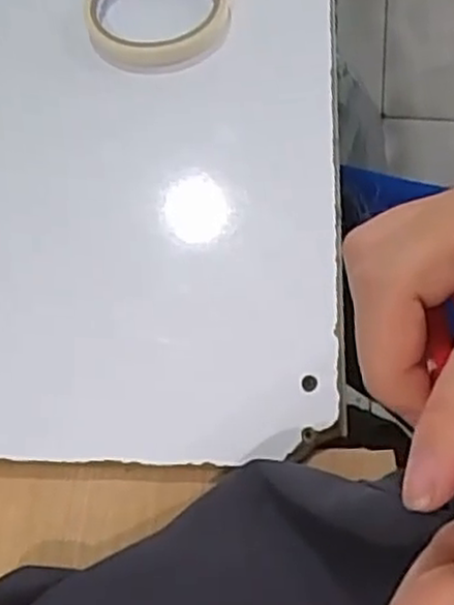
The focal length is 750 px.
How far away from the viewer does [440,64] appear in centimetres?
141.1

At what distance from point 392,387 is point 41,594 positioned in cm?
20.1

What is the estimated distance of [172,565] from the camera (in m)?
0.323

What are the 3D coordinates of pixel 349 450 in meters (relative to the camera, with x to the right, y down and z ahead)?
(0.058, 0.068, 0.362)

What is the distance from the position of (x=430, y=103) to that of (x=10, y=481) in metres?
1.194

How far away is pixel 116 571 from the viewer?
1.073 ft

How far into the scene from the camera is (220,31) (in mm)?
469

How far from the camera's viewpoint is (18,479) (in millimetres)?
371

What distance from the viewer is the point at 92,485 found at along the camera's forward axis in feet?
1.203

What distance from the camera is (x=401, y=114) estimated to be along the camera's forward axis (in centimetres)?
136.6

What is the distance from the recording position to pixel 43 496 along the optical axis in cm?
36.8

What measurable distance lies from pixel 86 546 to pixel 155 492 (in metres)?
0.038

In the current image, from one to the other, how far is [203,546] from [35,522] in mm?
87

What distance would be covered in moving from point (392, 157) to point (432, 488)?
1.198m

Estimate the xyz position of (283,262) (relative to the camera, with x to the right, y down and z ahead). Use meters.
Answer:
(0.047, -0.034, 0.620)

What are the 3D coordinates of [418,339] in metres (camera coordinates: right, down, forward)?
(0.050, 0.009, 0.197)

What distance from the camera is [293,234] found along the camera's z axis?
2.077ft
